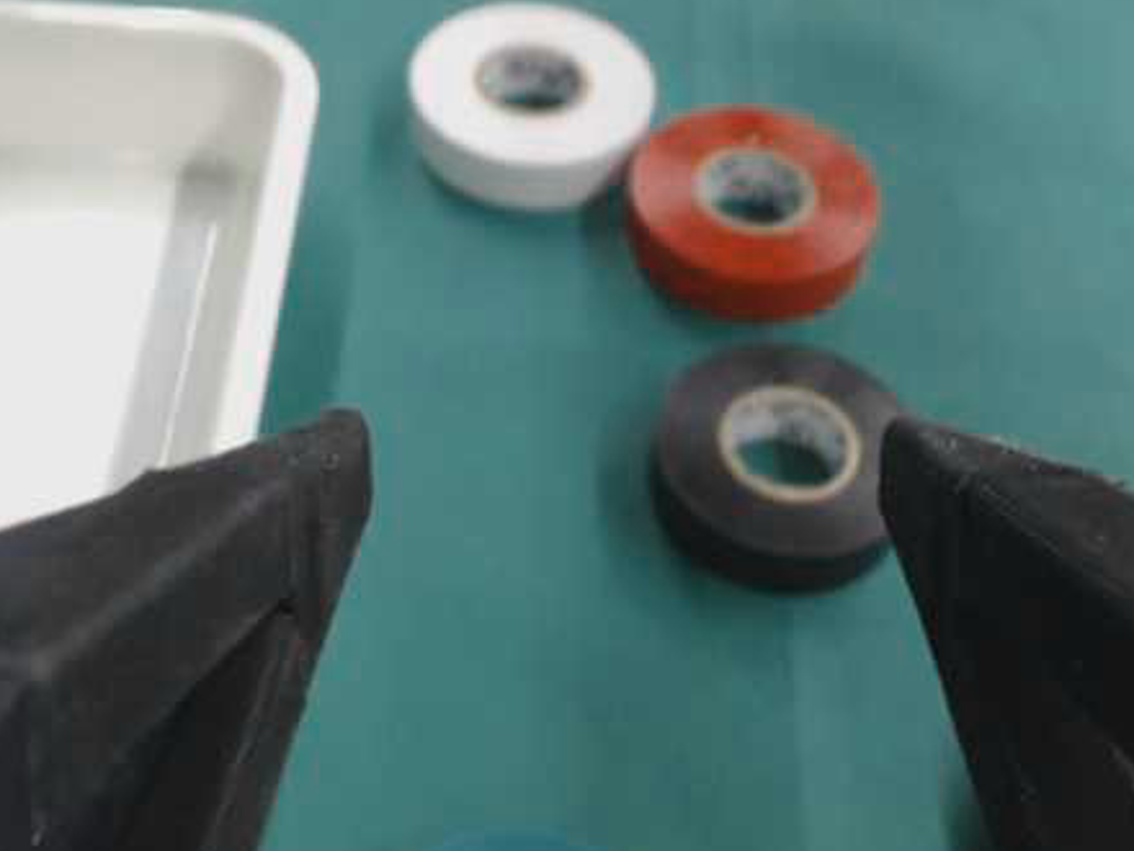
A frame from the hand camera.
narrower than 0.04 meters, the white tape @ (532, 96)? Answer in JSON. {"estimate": false}
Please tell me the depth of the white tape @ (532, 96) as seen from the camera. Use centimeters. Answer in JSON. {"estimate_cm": 52.9}
